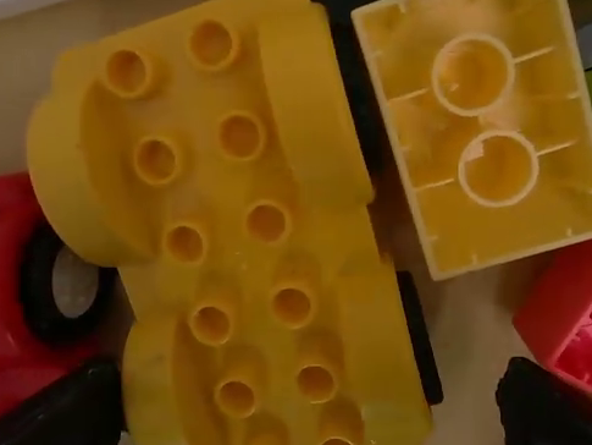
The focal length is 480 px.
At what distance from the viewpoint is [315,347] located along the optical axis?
8.7cm

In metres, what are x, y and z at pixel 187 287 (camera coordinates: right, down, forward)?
(-0.020, 0.012, 0.090)

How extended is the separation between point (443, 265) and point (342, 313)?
0.020 metres

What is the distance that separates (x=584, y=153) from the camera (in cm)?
7.8

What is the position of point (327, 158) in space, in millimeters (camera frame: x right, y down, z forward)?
(5, -10, 76)

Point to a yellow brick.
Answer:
(485, 106)

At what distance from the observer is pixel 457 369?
4.42 inches

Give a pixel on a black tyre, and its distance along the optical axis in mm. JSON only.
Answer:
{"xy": [64, 285], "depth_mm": 103}

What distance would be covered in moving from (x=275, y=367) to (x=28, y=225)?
0.058m

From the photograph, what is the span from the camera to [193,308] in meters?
0.087

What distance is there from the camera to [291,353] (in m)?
0.089

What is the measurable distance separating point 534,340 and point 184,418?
69 millimetres

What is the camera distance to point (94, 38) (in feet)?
0.350

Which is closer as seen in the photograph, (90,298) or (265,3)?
(265,3)

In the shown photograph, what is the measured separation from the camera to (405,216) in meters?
0.105

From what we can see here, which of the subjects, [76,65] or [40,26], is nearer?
[76,65]

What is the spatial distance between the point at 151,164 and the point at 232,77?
0.021 m

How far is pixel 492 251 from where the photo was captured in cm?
8.5
